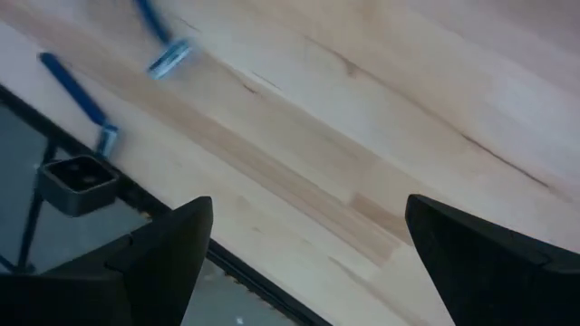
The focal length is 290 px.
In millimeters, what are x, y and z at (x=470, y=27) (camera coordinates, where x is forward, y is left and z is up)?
(179, -112, 82)

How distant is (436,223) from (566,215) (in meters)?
0.161

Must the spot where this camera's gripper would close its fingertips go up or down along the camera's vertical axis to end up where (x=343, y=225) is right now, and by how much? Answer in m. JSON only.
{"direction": "down", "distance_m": 0.032}

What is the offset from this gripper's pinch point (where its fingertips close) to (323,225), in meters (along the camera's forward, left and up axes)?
(0.125, -0.018, -0.033)

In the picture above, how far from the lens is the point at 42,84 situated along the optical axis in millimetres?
294

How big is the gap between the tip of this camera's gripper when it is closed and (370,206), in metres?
0.123

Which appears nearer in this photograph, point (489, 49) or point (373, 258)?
point (489, 49)

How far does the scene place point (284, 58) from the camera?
8.54 inches

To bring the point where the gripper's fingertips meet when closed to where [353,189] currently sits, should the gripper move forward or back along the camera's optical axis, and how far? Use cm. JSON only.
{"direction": "forward", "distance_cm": 11.2}

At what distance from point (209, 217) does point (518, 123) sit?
0.192 metres

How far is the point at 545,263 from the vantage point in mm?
60

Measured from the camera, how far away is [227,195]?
25.5cm

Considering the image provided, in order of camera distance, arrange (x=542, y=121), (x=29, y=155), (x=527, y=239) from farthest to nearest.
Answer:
(x=29, y=155) > (x=542, y=121) > (x=527, y=239)

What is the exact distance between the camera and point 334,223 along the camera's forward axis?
231 millimetres

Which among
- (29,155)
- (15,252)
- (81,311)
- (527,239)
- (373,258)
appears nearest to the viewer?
(81,311)

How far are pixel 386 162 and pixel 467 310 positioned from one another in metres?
0.139

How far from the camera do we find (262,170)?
24.0 centimetres

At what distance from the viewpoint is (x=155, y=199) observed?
11.04 inches

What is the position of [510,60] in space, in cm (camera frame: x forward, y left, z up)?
(17.6, -13.4, 6.1)

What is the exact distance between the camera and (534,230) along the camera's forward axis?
191 mm

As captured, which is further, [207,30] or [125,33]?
[125,33]

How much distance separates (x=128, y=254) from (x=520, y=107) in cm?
21.8

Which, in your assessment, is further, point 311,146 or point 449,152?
point 311,146

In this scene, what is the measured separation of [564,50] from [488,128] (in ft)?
0.182

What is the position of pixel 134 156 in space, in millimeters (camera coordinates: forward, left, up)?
(277, 145, 4)

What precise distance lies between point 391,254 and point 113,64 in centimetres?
28.6

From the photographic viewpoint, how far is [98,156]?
28.5 cm
